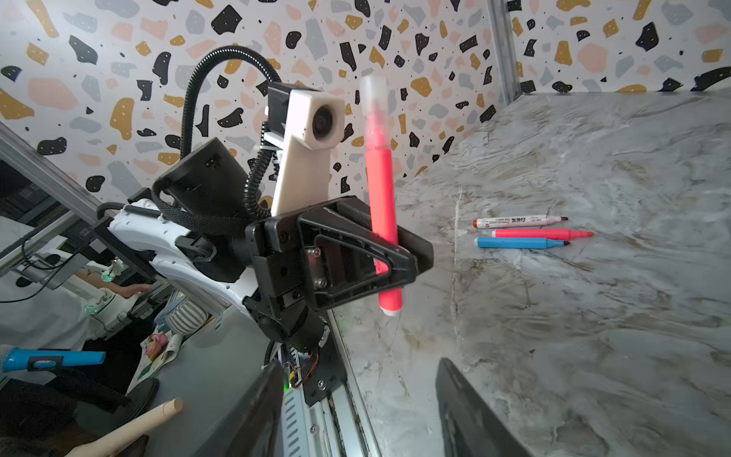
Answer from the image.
(1) what's the forward distance to the blue pen @ (519, 243) from the fingertips along the gripper's axis
Options: 26.7 cm | 18.2 cm
Solution: 26.7 cm
(2) Estimate how far the blue pen @ (519, 243) sits to the left or right of the gripper tips.
Options: left: 24.2 cm | right: 24.2 cm
Solution: right: 24.2 cm
(3) Robot, how far are your fingertips from the white pen @ (524, 221)?
Options: 70.1 cm | 40.8 cm | 120.4 cm
Solution: 40.8 cm
